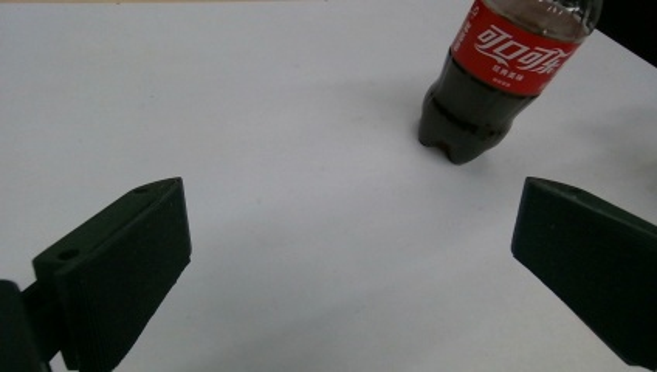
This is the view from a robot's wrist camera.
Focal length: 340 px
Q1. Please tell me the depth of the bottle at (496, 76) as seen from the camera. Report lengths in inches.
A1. approximately 7.4 inches

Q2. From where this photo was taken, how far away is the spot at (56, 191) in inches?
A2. approximately 6.7 inches

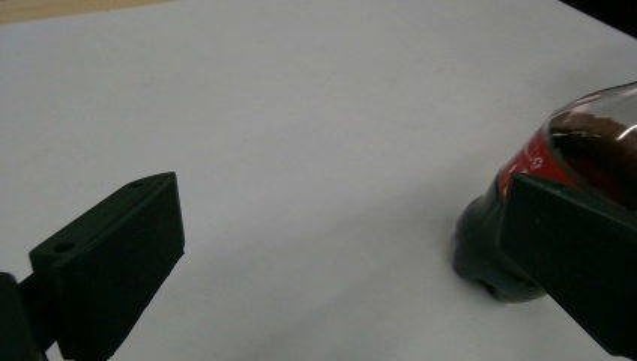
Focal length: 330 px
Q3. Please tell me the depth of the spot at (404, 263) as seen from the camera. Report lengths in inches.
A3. approximately 8.1 inches

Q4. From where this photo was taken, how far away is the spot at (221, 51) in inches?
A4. approximately 12.4 inches

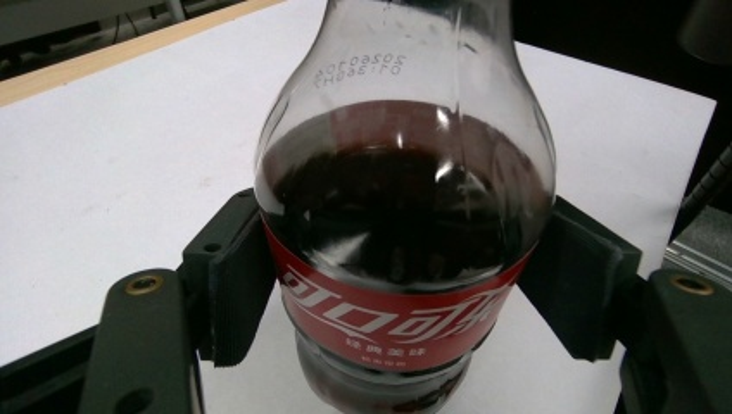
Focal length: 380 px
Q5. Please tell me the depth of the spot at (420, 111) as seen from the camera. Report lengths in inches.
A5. approximately 2.6 inches

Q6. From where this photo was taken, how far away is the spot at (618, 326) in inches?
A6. approximately 3.0 inches

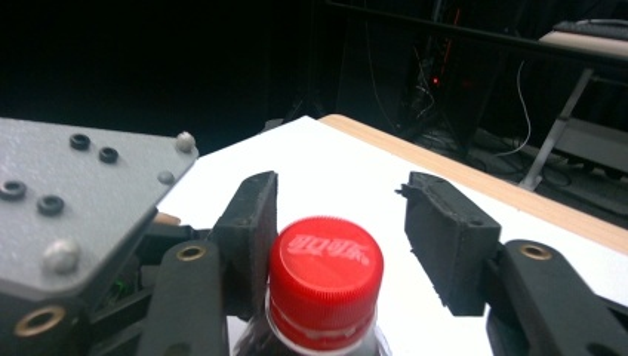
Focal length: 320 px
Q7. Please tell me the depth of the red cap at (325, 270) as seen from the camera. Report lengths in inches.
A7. approximately 3.3 inches

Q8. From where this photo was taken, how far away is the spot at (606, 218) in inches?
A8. approximately 57.9 inches

